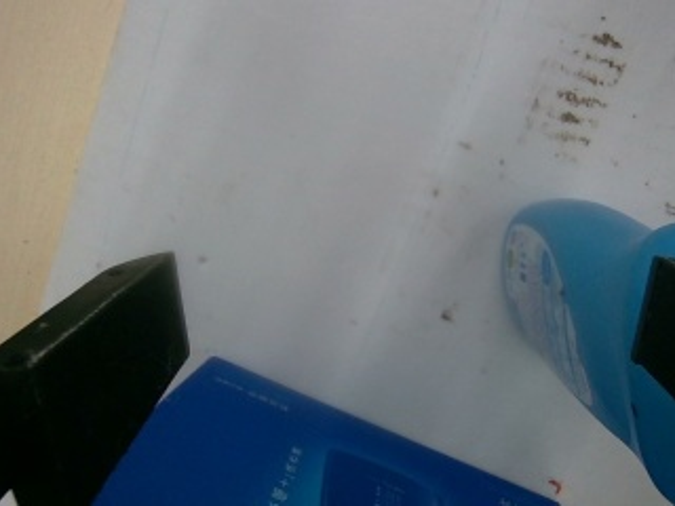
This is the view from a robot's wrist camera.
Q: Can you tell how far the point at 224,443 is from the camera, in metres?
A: Its depth is about 0.225 m.
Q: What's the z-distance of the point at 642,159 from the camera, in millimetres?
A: It's roughly 252 mm from the lens.
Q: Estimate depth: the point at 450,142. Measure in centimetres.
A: 26.4 cm, roughly.
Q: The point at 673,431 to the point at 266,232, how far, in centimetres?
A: It's about 22.8 cm.
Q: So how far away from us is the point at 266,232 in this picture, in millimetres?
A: Estimated at 286 mm.
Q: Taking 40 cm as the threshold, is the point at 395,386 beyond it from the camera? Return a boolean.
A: false
